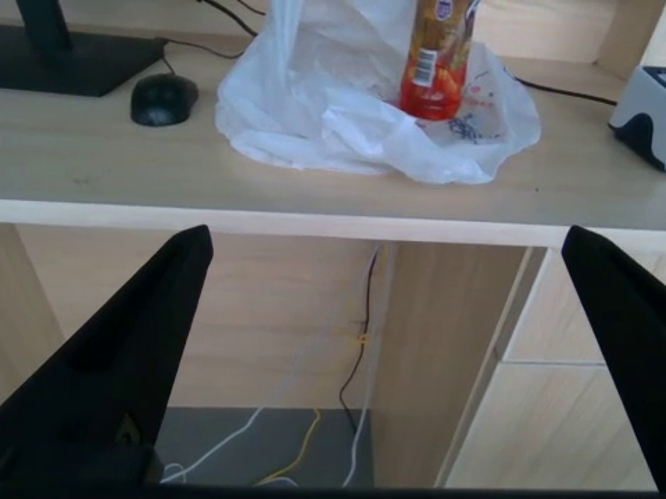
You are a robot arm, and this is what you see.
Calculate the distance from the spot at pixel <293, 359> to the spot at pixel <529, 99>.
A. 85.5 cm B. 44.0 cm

A

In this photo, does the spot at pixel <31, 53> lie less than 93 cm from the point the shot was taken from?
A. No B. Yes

B

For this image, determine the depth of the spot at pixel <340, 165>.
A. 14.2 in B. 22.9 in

A

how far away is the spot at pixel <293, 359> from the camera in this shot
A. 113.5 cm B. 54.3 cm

A

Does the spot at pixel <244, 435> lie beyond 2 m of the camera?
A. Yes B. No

B

